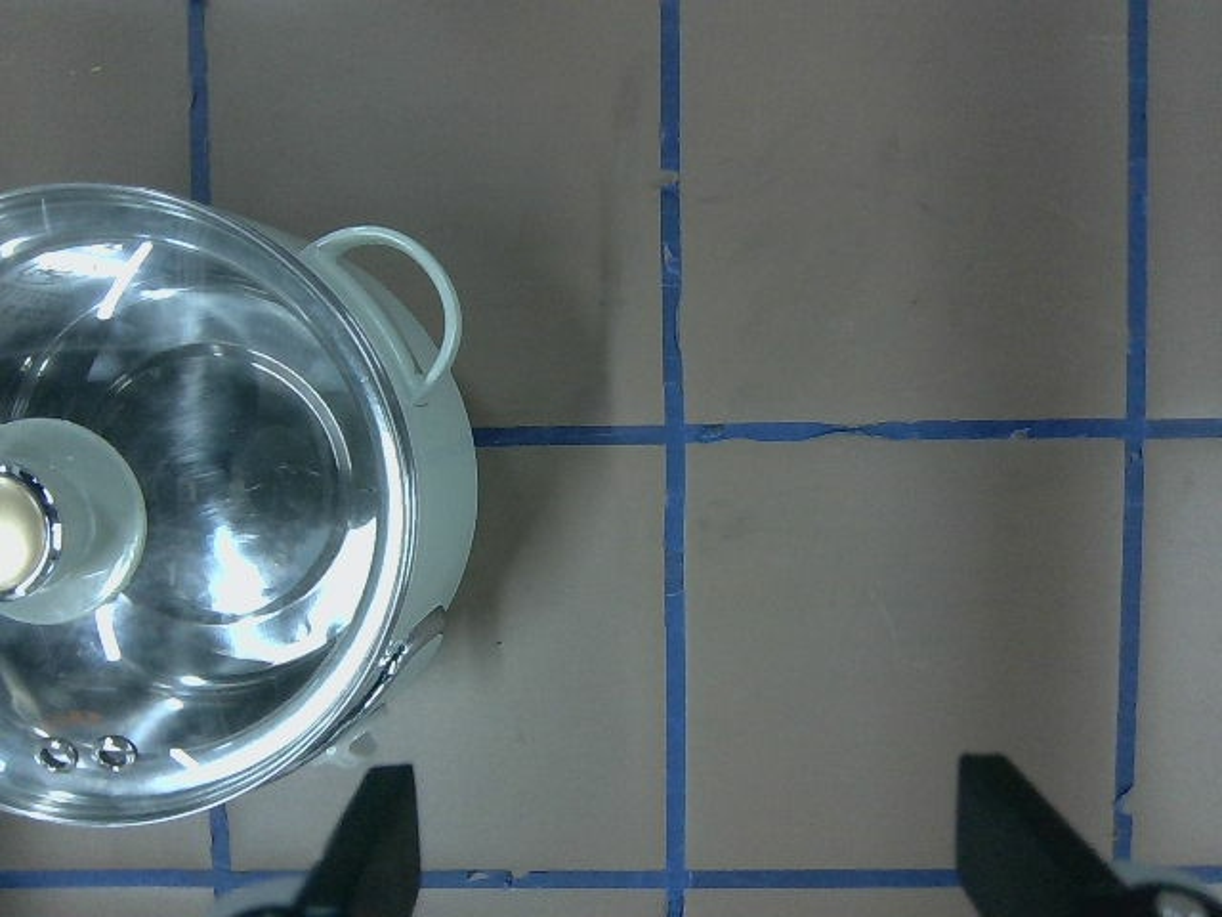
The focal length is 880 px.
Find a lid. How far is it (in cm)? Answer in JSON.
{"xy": [230, 516], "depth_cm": 42.3}
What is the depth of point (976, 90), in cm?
44.4
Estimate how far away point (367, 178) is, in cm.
45.2
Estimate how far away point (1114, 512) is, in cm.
45.4
